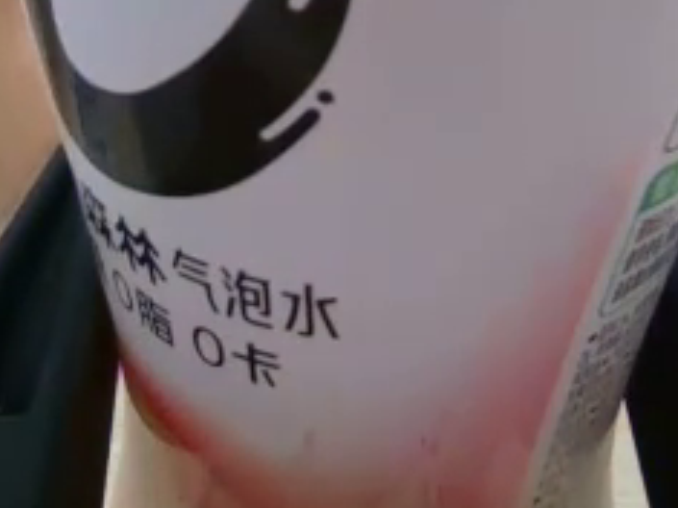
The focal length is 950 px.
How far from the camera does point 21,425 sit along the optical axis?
7.9 centimetres

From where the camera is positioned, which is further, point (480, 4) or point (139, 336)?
point (139, 336)

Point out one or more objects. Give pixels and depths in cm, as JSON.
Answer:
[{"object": "bottle", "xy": [382, 145], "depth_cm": 6.2}]

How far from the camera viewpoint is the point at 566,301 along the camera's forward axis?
74 mm

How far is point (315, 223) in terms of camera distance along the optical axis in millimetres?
67

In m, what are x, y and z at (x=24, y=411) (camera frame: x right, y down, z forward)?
(-0.028, 0.014, 0.085)

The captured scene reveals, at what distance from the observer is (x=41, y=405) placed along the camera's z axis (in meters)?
0.081

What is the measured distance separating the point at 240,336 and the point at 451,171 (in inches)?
0.91

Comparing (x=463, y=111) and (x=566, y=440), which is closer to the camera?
(x=463, y=111)

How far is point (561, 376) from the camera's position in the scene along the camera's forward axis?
8.1cm

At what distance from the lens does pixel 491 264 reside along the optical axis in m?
0.069

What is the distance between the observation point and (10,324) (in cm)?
9.1

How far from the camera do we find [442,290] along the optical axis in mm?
70

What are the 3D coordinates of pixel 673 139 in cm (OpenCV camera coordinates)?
(2.3, -0.8, 6.8)

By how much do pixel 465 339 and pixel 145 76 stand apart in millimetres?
31

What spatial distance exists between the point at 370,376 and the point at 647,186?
0.025 m
